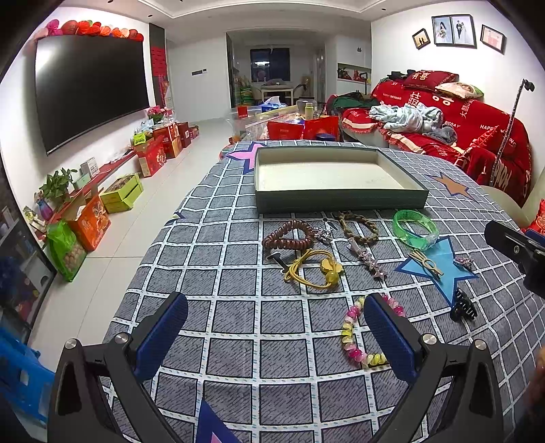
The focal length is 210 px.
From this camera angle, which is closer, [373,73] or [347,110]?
[347,110]

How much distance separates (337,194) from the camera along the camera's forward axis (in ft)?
0.91

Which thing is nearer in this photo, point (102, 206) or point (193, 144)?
point (102, 206)

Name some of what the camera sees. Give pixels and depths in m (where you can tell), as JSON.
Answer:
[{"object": "checked tablecloth", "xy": [238, 327], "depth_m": 0.165}, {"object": "pink-and-yellow bead bracelet", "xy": [354, 335]}]

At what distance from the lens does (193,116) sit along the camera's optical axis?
3976 mm

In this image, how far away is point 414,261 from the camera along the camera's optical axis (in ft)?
0.69

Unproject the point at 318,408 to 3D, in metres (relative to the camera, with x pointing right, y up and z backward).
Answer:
(0.031, -0.124, -0.109)

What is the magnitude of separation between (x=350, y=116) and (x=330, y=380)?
259.3 centimetres

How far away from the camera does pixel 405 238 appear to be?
0.777ft

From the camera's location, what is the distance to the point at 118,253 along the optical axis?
1.02 meters

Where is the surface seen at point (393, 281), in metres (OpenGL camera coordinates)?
(0.125, -0.050, -0.193)

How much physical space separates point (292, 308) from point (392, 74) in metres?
3.33

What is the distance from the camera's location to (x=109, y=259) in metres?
0.98

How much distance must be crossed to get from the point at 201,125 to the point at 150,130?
82.19 inches

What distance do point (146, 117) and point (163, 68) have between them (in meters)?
1.15

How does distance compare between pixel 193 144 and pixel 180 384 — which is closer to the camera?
pixel 180 384

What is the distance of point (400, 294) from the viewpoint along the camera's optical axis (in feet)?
0.59

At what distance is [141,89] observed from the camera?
186.1 cm
